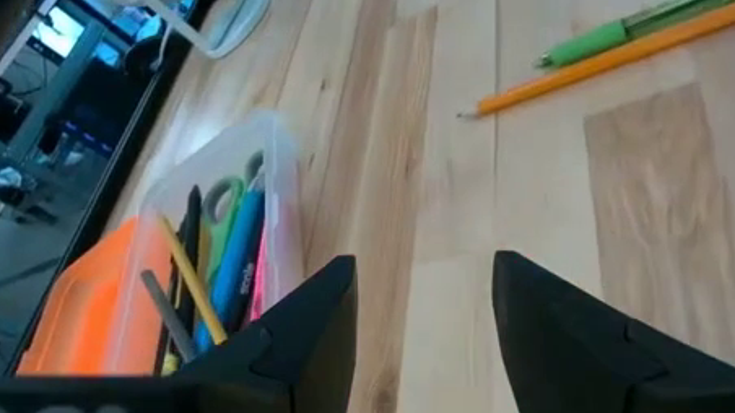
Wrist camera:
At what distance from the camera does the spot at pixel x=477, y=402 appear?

Around 20.0 centimeters.

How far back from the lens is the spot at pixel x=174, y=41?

Around 68.2 centimeters.

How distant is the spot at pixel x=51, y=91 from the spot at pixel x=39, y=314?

Around 307.1 centimeters.

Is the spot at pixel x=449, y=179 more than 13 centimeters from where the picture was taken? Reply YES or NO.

YES.

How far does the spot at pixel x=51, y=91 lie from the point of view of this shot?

Around 303.3 centimeters.

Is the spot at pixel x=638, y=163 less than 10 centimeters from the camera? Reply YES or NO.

NO.

